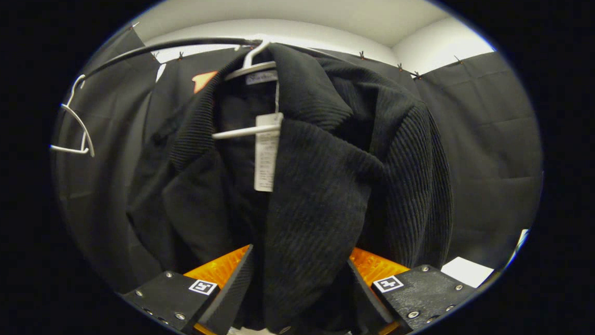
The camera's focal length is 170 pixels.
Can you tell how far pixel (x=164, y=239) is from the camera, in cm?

approx. 13.8 centimetres

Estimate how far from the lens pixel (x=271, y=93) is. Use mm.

approx. 184 millimetres

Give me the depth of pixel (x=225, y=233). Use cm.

approx. 15.7 centimetres

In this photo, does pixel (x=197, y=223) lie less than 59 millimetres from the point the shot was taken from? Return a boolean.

false

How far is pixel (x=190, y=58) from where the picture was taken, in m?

approx. 0.762 metres

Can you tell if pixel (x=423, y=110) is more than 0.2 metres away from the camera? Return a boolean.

false

